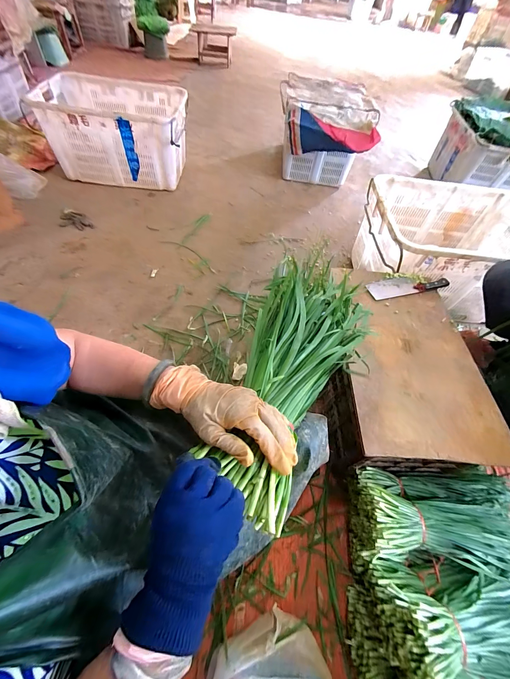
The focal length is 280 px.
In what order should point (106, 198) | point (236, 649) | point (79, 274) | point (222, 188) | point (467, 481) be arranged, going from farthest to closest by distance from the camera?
point (222, 188) → point (106, 198) → point (79, 274) → point (467, 481) → point (236, 649)

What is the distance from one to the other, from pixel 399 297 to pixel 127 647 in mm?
890

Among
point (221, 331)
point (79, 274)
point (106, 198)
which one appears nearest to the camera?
point (221, 331)

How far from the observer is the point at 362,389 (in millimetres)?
627

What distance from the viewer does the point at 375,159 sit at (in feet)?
7.143

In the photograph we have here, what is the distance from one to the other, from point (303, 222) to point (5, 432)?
151.5 centimetres

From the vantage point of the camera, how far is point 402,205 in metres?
1.193

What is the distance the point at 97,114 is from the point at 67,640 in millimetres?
1704

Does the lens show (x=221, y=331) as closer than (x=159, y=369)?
No

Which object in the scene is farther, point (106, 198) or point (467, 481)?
point (106, 198)

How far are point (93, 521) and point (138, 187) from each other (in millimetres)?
1701

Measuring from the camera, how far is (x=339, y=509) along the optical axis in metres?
0.742

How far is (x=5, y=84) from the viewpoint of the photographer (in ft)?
5.513

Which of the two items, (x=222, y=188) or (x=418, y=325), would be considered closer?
(x=418, y=325)

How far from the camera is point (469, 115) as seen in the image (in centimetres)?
171.7

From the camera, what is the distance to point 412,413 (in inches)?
24.17

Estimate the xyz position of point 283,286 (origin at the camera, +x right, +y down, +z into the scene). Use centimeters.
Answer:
(5.2, -9.7, 50.7)

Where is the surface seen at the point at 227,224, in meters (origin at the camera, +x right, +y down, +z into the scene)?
(-0.149, -0.617, 1.478)

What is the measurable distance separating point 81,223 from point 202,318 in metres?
0.819

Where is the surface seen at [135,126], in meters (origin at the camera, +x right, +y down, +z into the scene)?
(-0.546, -0.975, 1.258)

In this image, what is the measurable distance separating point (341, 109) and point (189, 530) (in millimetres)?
1919

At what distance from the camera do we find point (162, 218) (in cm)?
142.1

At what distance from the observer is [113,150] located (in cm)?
136.7
